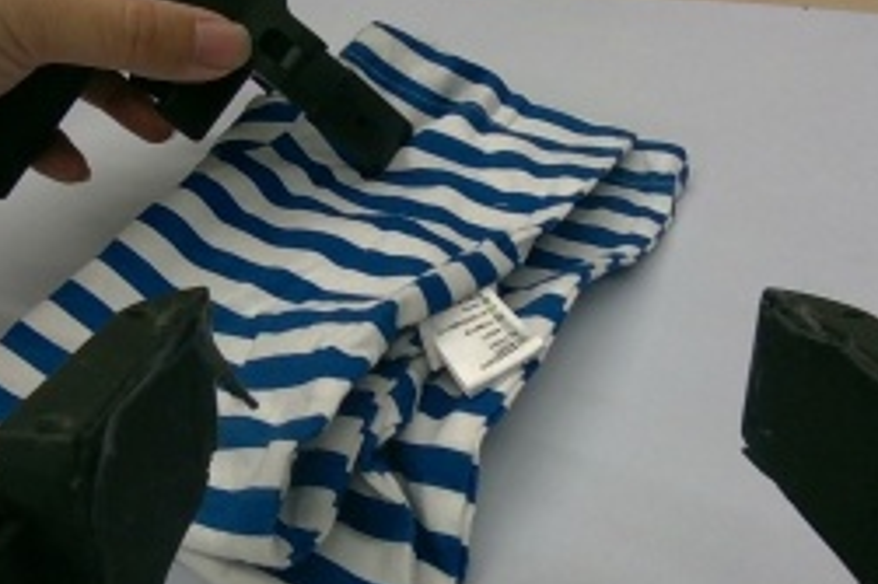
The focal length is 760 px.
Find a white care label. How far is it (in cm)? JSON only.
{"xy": [480, 344], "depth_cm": 19.0}
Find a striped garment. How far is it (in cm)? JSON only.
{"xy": [522, 197], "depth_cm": 24.5}
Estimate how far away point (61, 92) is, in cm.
23.3
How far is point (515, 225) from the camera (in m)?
0.228
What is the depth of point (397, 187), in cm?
25.6
